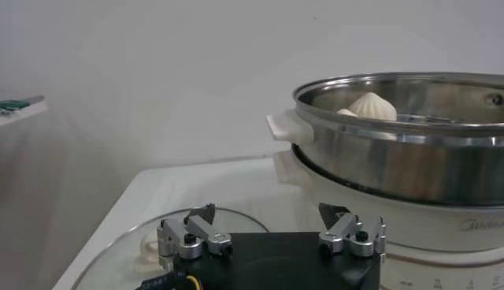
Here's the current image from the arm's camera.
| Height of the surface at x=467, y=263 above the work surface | 3.1 inches |
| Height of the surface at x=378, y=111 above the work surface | 6.9 inches |
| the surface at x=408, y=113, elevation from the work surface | 6.1 inches |
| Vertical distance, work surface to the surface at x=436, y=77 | 8.4 inches |
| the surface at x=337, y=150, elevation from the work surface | 7.1 inches |
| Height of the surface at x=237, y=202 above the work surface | 0.0 inches |
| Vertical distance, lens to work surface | 11.5 inches |
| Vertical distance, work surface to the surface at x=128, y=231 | 0.0 inches |
